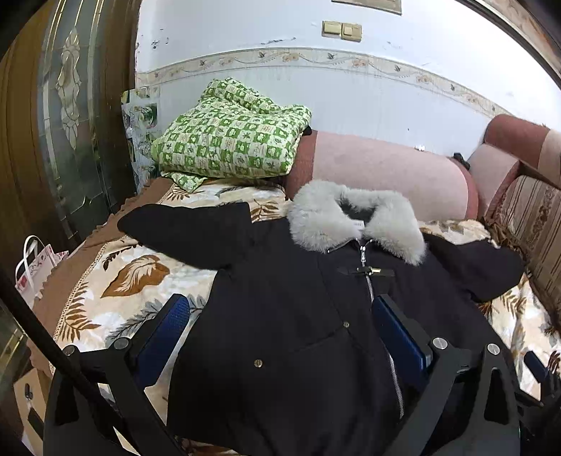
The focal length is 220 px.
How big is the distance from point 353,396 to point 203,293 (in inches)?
10.94

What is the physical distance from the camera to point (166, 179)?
726 mm

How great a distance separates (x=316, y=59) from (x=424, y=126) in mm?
567

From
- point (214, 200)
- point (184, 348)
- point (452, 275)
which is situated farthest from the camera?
point (214, 200)

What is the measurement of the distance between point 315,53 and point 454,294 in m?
0.993

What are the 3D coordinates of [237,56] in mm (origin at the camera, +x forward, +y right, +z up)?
(772, -197, 787)

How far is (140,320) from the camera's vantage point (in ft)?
0.931

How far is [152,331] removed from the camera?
0.235 feet

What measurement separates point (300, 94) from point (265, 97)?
0.492ft

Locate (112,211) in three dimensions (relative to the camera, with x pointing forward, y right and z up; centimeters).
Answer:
(87.8, -85.2, 8.7)

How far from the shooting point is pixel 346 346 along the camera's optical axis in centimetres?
25.7

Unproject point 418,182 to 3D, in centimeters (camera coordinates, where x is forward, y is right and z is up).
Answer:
(65.3, 48.4, 16.2)

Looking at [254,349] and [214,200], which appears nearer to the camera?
[254,349]

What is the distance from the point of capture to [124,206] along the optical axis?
602mm

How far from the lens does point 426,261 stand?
1.438ft

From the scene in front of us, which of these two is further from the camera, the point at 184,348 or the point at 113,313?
the point at 113,313

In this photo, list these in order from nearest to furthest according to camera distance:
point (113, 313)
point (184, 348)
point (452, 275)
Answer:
1. point (184, 348)
2. point (113, 313)
3. point (452, 275)

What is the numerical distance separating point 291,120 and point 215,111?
280 millimetres

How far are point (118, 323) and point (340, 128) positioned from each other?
998 mm

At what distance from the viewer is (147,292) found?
321mm

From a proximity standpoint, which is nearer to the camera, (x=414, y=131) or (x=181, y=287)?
(x=181, y=287)

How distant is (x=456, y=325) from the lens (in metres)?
0.263

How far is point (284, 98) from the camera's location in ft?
2.771
